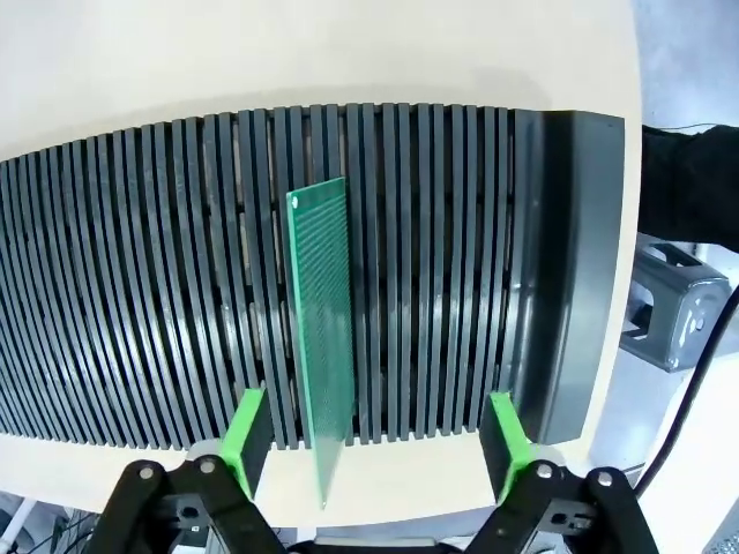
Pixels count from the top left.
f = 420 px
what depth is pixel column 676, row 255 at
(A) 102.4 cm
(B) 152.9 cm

(A) 102.4 cm

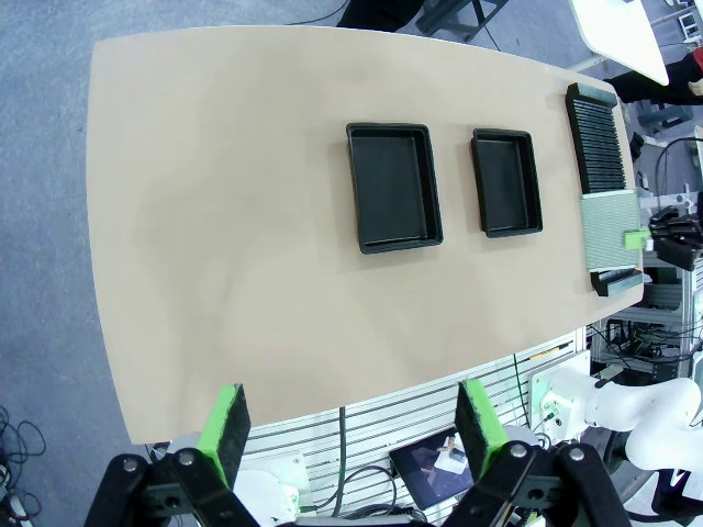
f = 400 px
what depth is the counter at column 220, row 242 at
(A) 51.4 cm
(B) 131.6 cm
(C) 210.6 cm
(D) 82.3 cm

(A) 51.4 cm

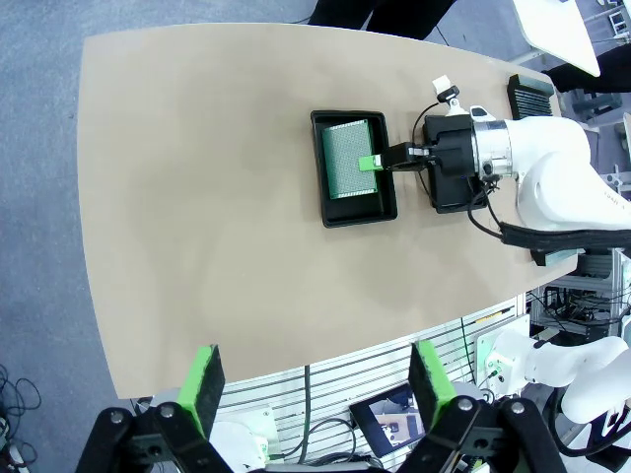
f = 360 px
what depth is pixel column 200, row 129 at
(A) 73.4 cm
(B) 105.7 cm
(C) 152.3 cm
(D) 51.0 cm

(D) 51.0 cm

